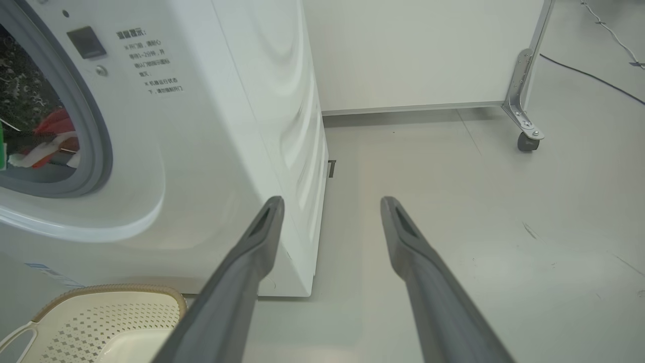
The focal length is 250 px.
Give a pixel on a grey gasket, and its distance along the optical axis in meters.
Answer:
[101, 152], 0.272 meters

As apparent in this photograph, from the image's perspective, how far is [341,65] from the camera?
0.774m

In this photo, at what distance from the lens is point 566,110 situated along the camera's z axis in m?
0.847

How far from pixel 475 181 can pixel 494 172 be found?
0.233 feet

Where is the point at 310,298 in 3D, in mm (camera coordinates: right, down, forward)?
(-22, 211, 522)

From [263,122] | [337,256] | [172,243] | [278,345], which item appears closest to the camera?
[263,122]

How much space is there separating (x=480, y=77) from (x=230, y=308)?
3.152ft

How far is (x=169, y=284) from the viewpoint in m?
0.482

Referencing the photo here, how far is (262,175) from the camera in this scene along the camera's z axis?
0.289 metres

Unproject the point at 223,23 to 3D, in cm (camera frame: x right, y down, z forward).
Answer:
(-8.4, -15.3, 21.2)

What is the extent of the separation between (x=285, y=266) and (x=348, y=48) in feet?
2.202

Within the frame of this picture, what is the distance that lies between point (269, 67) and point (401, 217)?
30.2 cm

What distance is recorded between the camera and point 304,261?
45.4 cm

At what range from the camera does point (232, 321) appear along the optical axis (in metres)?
0.061

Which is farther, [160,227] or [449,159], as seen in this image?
[449,159]

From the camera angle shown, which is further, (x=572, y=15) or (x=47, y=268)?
(x=572, y=15)

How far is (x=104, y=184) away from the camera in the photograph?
1.036 feet

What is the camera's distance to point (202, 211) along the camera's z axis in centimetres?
30.7
